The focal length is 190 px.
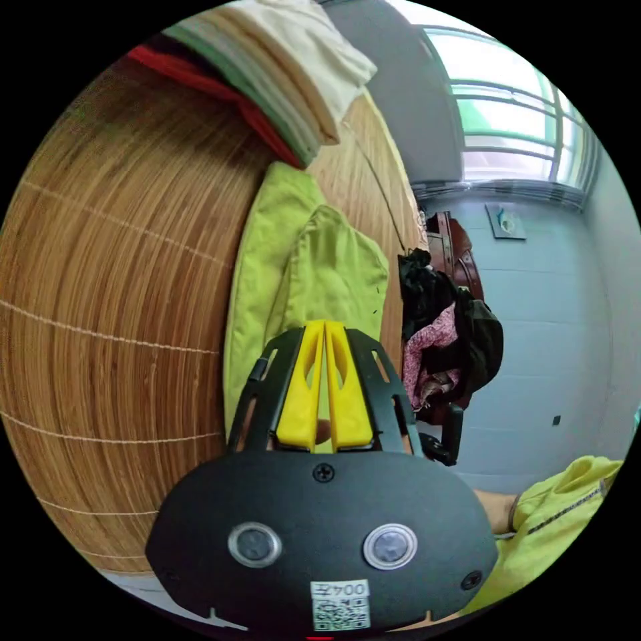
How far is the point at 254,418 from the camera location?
0.065 metres

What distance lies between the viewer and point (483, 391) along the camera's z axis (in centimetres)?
146.0

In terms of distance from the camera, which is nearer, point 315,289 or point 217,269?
point 217,269

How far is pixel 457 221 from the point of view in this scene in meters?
1.774

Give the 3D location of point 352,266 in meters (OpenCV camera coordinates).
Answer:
(0.046, -0.098, 0.290)

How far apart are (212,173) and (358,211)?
0.315 meters

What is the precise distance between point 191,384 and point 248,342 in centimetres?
5.6

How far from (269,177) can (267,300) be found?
0.416 feet

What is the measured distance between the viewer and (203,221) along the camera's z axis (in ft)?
0.378

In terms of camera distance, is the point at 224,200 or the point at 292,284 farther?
the point at 292,284

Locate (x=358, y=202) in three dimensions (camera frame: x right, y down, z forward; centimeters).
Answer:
(7.7, -26.8, 35.1)

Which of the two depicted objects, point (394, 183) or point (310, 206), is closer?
point (310, 206)

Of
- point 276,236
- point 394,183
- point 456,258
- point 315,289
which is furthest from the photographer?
point 456,258

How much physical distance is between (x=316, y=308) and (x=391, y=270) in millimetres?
453

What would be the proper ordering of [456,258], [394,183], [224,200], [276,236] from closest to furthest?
[224,200]
[276,236]
[394,183]
[456,258]

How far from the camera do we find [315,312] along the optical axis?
0.225 m

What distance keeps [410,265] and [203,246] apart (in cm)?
85.4

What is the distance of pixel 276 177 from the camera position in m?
0.152

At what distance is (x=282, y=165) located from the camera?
0.510 ft

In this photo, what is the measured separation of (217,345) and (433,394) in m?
1.130

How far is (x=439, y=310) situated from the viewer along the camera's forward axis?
0.847m

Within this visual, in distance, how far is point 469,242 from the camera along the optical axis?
1739 mm

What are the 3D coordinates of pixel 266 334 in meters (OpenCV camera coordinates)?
(-0.051, 0.006, 0.166)
